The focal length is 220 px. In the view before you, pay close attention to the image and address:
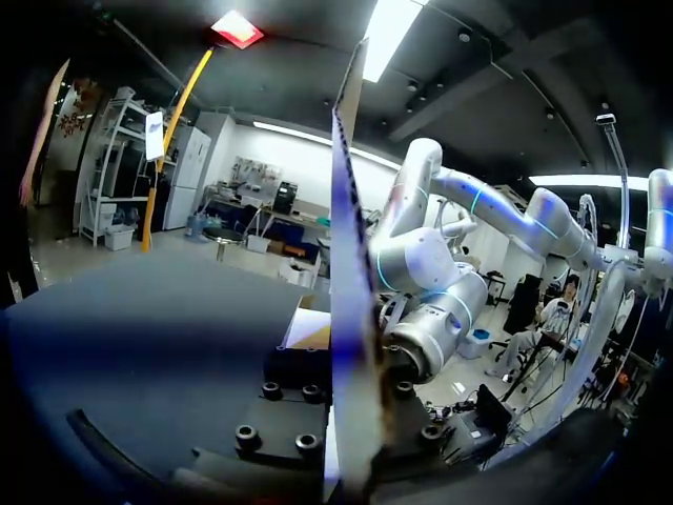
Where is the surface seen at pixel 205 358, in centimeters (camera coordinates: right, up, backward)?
(-19.4, -16.2, -25.2)

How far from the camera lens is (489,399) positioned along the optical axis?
62.2 centimetres

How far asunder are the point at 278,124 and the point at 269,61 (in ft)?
5.694

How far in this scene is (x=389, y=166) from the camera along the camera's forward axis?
4.970m

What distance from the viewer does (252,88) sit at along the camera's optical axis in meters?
3.402

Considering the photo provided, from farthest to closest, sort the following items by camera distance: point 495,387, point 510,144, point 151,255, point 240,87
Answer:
point 240,87 → point 510,144 → point 495,387 → point 151,255

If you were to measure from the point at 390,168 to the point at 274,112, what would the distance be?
9.854ft

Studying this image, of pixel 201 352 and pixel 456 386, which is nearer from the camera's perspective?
pixel 201 352

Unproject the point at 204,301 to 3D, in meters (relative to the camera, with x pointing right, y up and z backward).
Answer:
(-0.286, -0.116, -0.403)

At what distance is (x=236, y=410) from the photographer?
18.8cm

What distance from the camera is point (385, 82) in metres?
2.753

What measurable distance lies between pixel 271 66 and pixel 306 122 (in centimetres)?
171.0

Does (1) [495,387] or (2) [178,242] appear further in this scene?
(2) [178,242]

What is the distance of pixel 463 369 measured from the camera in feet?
5.557

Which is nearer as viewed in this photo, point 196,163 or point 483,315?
point 196,163

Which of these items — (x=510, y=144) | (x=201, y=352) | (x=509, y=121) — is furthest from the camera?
(x=510, y=144)

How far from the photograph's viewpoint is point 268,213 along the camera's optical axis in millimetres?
4264

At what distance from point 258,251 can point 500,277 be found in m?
6.580

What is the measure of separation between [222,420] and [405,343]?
242 millimetres

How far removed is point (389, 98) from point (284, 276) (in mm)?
3399

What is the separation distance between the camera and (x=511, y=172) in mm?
3842

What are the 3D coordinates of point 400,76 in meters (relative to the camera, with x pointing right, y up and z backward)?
(0.910, 2.524, -2.477)

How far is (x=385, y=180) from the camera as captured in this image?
4.990 meters
